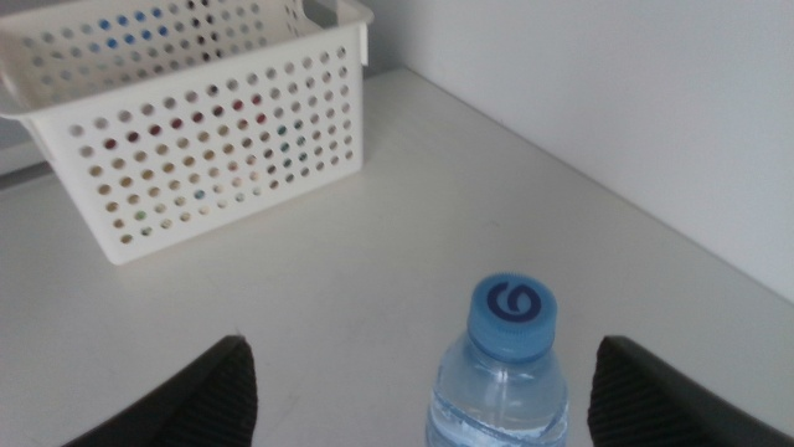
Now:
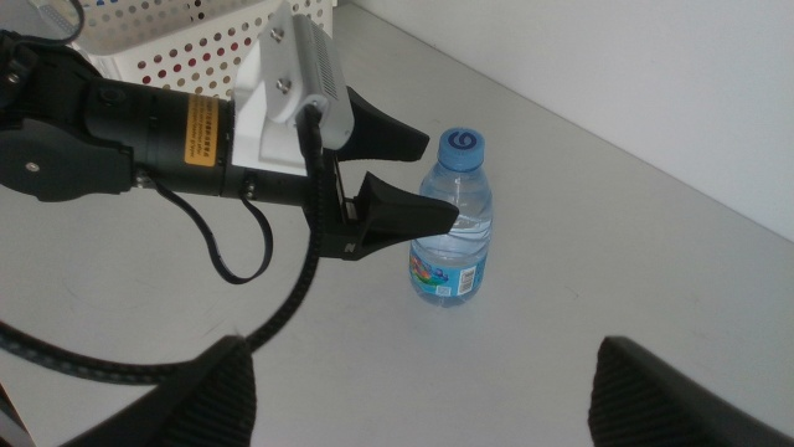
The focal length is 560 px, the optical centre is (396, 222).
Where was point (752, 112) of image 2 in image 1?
out of view
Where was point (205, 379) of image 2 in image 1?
on the gripper
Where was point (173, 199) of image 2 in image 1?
moved
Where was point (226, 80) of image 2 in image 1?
[208, 155]
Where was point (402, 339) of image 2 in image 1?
out of view
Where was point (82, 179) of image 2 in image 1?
moved
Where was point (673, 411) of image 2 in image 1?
on the gripper
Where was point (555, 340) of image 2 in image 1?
out of view
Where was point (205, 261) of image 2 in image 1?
hidden
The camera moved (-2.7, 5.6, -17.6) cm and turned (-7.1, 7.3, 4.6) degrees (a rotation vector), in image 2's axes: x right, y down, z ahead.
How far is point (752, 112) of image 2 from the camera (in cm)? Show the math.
In image 1: out of view, so can't triangulate
Depth ≈ 52.3 cm
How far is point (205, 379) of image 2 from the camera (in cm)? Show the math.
In image 1: it moves with the camera, so can't triangulate
Depth ≈ 9.4 cm
